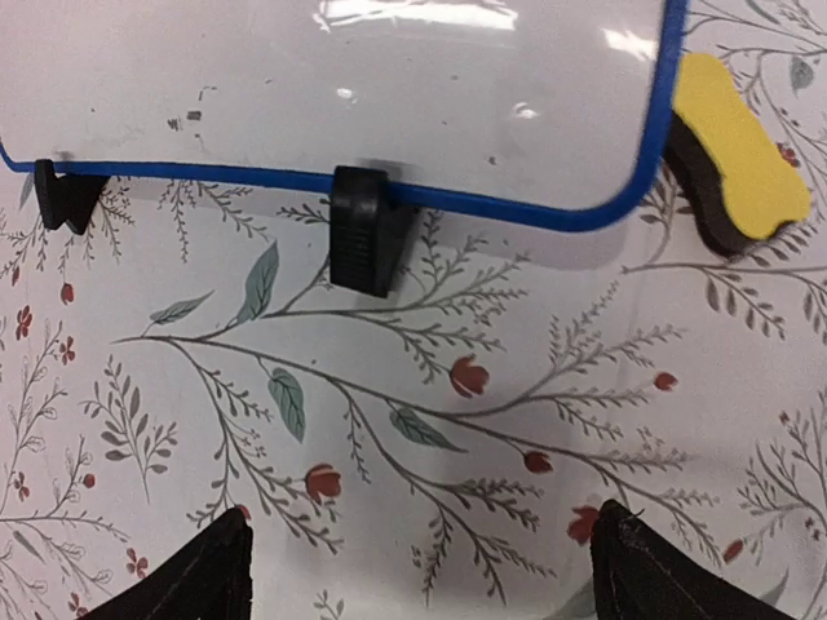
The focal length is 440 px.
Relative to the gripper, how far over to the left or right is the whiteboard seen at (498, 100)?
right by 17 mm
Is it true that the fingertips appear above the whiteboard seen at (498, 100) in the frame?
no
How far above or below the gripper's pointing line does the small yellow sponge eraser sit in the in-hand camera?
up by 76 mm
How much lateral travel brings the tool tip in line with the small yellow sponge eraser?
right by 104 mm
